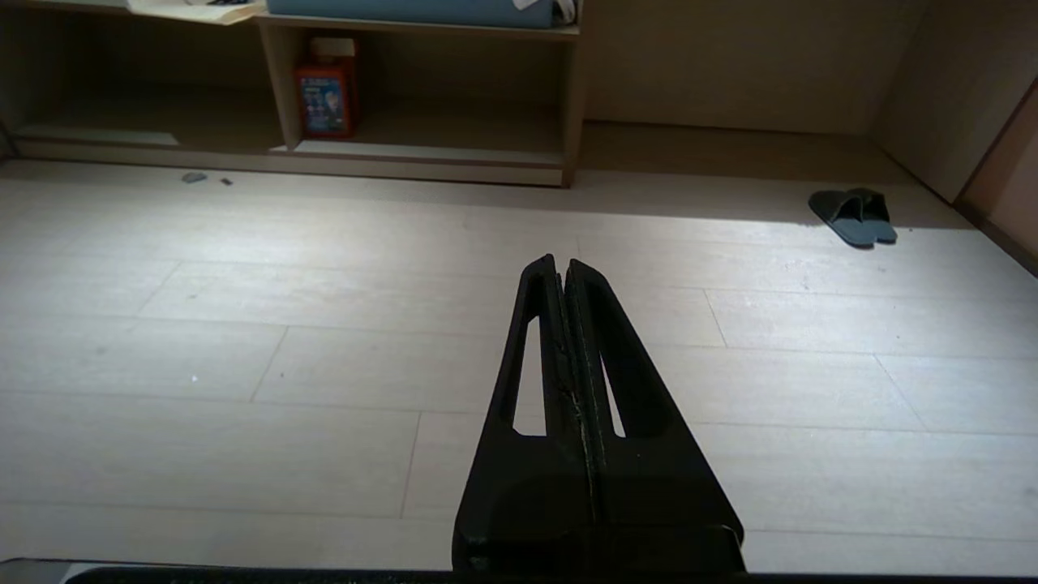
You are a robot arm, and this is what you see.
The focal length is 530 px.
how long the slipper at [834, 203] is?
about 0.21 meters
Width of the slipper at [834, 203] please.
about 0.12 meters
The slipper at [834, 203] is how far from the camera?
about 1.49 meters
